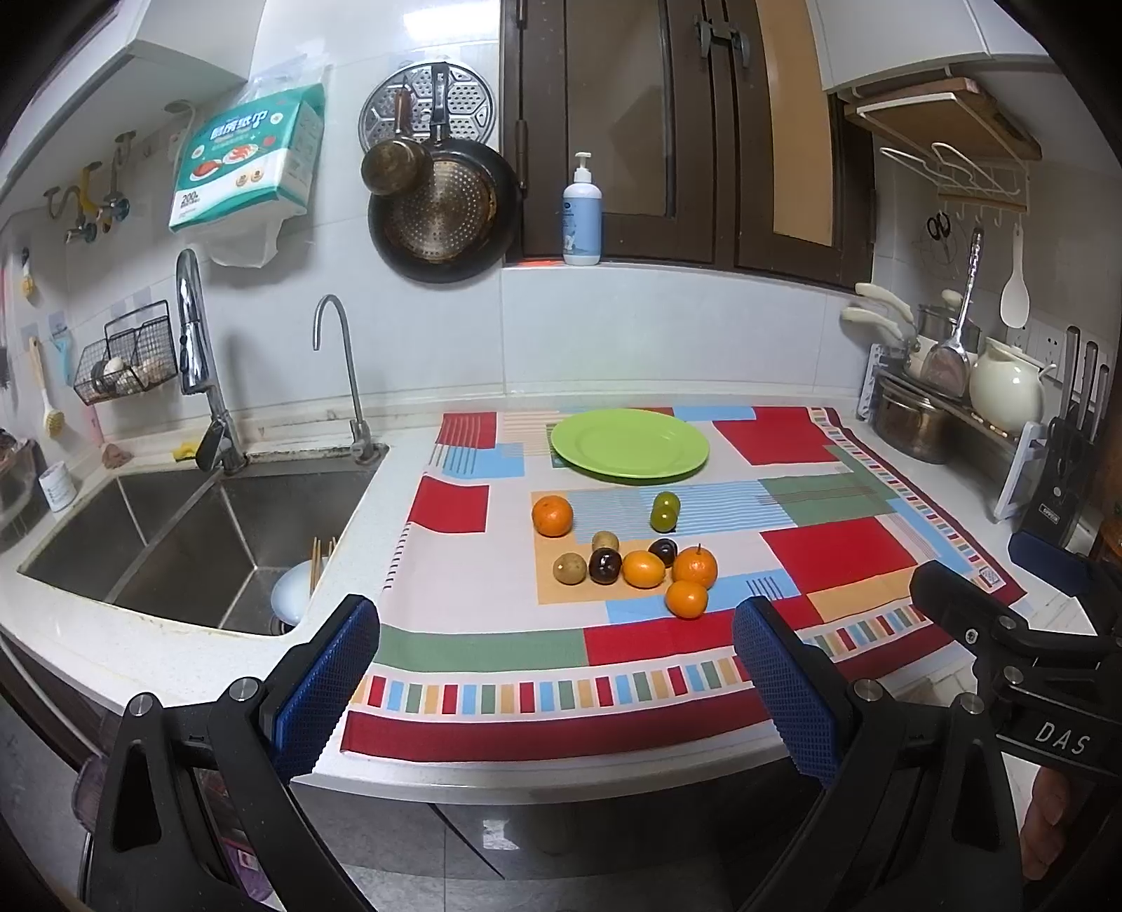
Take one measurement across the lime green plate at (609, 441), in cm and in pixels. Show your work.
Actual size: about 21.8 cm
Edges: (552, 444), (707, 444)
Size in pixels = 707 - 552 = 155 px
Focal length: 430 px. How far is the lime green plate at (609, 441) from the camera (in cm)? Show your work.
Depth = focal length * actual size / size in pixels = 430 * 21.8 / 155 = 60.5 cm
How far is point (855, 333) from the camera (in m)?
0.667
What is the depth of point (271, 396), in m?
0.644
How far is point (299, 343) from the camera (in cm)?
60.6
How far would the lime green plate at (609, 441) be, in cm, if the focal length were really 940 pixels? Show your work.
Depth = focal length * actual size / size in pixels = 940 * 21.8 / 155 = 132.2 cm
